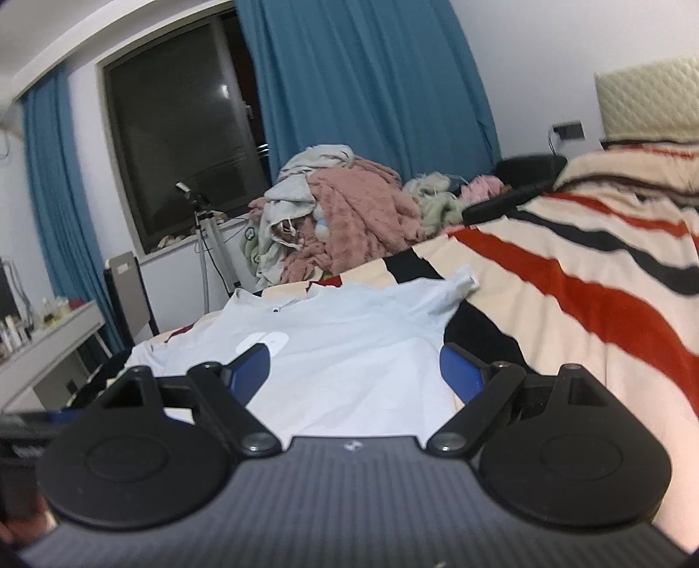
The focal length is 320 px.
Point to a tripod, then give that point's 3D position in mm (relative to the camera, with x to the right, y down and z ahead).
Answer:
(205, 273), at (-815, 30, 1642)

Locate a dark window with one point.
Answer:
[184,131]

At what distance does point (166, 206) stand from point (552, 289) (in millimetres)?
2148

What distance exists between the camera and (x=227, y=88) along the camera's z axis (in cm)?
178.5

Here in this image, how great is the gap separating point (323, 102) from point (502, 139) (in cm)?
122.9

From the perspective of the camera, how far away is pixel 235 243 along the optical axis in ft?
6.010

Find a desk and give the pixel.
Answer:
[48,345]

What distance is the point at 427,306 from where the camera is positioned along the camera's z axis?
0.600 meters

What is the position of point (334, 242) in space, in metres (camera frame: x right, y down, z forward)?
(-0.078, -0.106, 1.343)

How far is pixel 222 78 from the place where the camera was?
5.774ft

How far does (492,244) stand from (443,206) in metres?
0.713

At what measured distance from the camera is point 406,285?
2.312ft

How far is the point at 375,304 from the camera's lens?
67.7 centimetres

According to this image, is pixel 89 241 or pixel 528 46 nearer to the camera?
pixel 528 46

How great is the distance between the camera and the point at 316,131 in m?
1.794

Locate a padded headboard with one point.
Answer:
(647,105)

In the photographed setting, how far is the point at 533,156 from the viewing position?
159.0 centimetres

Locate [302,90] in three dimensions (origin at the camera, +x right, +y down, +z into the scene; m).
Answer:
(-0.306, -1.068, 1.724)

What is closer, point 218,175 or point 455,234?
point 455,234

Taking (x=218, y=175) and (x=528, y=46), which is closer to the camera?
(x=528, y=46)

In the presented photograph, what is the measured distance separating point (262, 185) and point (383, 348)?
5.648 feet
